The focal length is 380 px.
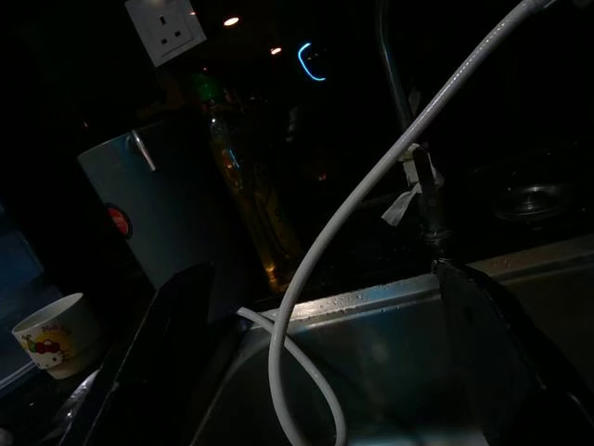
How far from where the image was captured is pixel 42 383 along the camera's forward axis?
48.4 centimetres

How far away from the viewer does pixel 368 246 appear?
1.639 ft

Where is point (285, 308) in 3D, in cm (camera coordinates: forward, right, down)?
(32.1, -1.1, 8.1)

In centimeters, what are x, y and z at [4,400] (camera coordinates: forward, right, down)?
(47.7, -37.5, 24.0)

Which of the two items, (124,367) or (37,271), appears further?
(37,271)

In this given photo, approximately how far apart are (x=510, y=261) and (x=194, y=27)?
428mm

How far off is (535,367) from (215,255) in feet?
1.371

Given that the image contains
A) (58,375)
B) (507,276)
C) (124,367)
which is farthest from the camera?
(58,375)

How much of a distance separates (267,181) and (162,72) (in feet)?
0.692

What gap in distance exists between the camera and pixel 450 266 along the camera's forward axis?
0.329 feet

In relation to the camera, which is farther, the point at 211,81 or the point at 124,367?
the point at 211,81

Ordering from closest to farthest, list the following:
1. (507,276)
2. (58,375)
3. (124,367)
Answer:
(124,367)
(507,276)
(58,375)

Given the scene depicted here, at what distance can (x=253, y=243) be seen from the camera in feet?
1.557

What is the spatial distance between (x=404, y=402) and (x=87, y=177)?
43.6cm

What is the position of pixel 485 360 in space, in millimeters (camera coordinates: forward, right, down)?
(78, 39, 31)

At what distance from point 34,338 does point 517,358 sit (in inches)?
21.42

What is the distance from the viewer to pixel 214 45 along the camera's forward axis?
0.471m

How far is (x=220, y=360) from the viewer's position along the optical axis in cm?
41.9

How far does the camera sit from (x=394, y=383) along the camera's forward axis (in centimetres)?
41.8

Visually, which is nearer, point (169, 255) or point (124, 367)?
point (124, 367)

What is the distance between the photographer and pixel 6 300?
0.507m

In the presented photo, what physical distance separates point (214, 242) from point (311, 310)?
0.466 feet

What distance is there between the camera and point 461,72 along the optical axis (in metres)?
0.298
